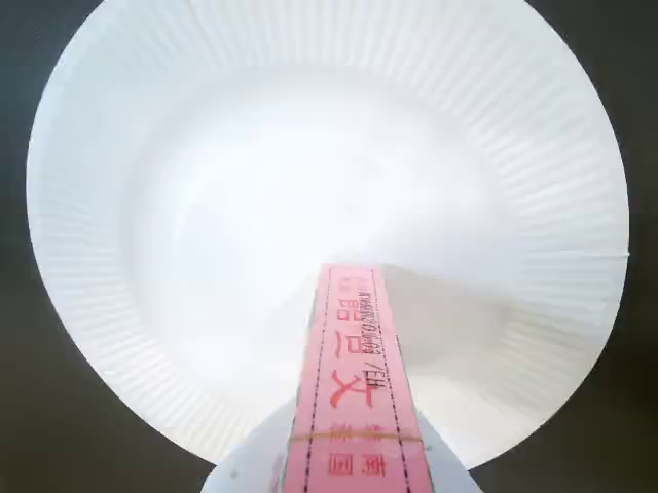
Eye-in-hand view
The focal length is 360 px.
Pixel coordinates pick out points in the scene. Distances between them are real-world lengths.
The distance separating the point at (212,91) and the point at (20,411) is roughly 170 mm.
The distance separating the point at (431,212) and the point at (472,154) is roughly 19 mm.
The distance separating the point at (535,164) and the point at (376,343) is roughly 66 mm.
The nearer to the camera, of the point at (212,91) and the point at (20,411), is the point at (212,91).
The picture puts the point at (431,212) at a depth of 108 mm.
